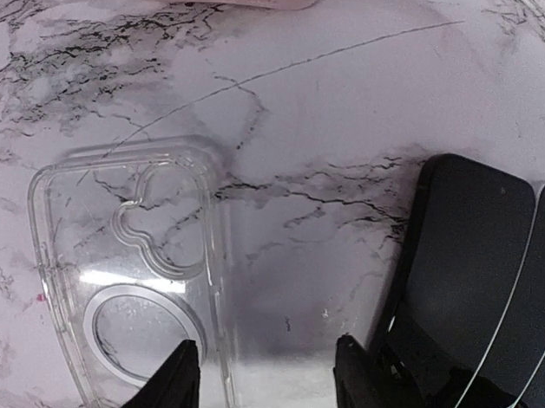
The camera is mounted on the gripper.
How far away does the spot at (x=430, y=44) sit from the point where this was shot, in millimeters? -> The estimated depth of the spot at (x=430, y=44) from the camera is 105 millimeters.
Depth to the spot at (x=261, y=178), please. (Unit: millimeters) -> The camera sees the spot at (x=261, y=178) at a depth of 107 millimeters.
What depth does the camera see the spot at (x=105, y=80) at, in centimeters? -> The spot at (x=105, y=80) lies at roughly 9.8 centimeters from the camera.
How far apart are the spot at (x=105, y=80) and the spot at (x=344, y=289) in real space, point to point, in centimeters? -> The 3D distance between the spot at (x=105, y=80) and the spot at (x=344, y=289) comes to 12.6 centimeters.
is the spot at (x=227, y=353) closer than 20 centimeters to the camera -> Yep
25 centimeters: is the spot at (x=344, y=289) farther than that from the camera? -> Nope
